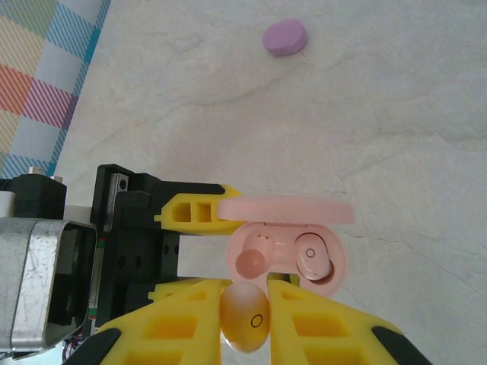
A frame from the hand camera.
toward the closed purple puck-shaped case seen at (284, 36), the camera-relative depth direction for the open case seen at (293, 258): farther
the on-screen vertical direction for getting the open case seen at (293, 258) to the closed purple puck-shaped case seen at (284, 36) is up
